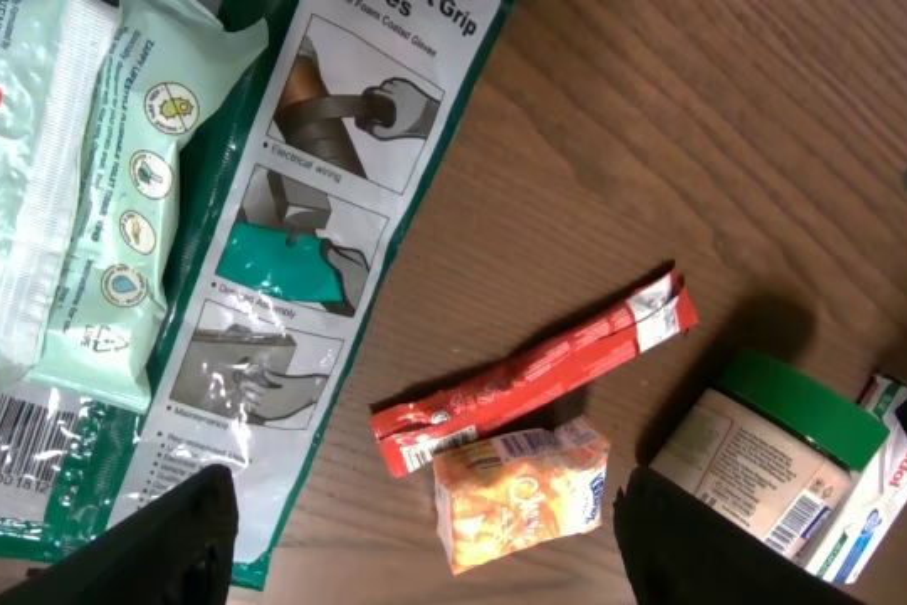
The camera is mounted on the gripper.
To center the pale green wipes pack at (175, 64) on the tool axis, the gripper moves 6 cm left and 7 cm up.
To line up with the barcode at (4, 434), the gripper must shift left.
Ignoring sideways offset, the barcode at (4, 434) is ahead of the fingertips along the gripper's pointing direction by 7 cm.
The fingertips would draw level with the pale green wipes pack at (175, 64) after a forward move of 8 cm.
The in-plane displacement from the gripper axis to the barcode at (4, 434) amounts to 14 cm left and 4 cm down.
